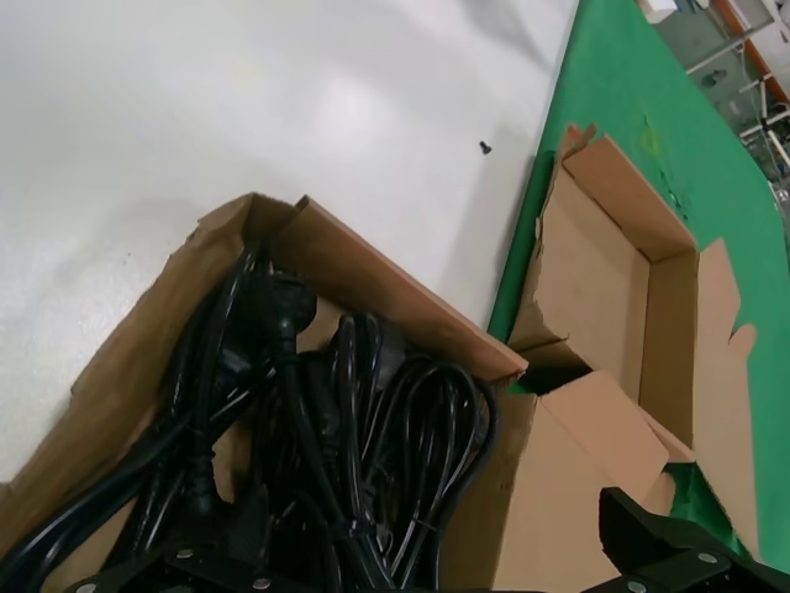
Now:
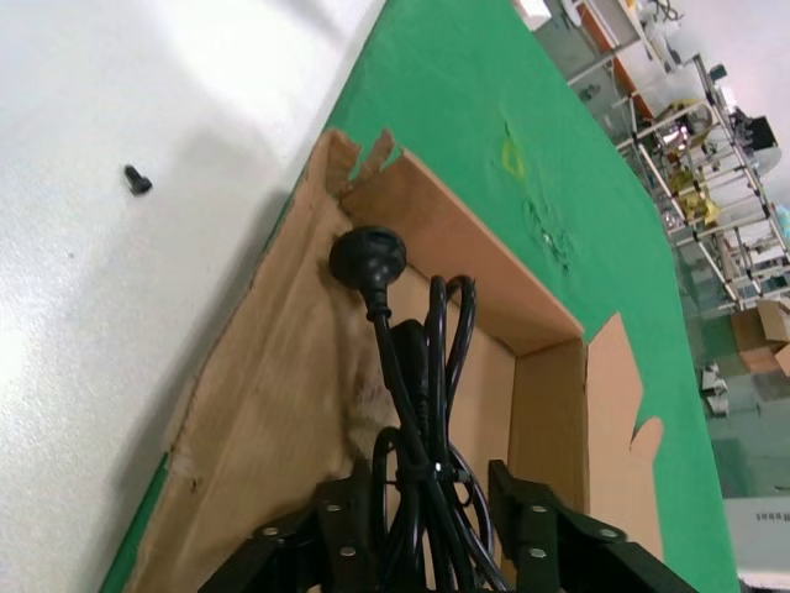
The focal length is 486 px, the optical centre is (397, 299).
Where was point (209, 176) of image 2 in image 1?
[505, 146]
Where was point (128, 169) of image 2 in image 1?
[481, 143]
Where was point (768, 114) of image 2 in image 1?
out of view
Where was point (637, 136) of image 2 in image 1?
[767, 122]
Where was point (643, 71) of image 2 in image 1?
[778, 52]
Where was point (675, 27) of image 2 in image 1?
out of view
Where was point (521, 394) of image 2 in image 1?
[654, 282]
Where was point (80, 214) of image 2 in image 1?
[470, 160]
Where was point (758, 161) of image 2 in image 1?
out of view
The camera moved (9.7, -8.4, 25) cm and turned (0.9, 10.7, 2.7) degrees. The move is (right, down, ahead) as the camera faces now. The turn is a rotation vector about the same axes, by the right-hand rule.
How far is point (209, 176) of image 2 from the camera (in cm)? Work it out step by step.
Match in image 1: (505, 146)
Lens distortion: small
Corrected for the turn = (505, 146) rotated by (-0.9, -10.7, -2.7) degrees = (405, 155)
Shift in x = 405 - 209 = 196 px
Pixels from centre = 405 - 397 = 8 px
Depth = (focal length · move right - pixels from centre · move ahead) / shift = (486 · 9.7 - 8 · 25) / 196 = (4714.2 - 200) / 196 = 4514.2 / 196 = 23.0 cm
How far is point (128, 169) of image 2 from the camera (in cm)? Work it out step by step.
Match in image 1: (481, 143)
Lens distortion: small
Corrected for the turn = (481, 143) rotated by (-0.9, -10.7, -2.7) degrees = (382, 152)
Shift in x = 382 - 128 = 254 px
Pixels from centre = 382 - 397 = -15 px
Depth = (focal length · move right - pixels from centre · move ahead) / shift = (486 · 9.7 - (-15) · 25) / 254 = (4714.2 - (-375)) / 254 = 5089.2 / 254 = 20.0 cm
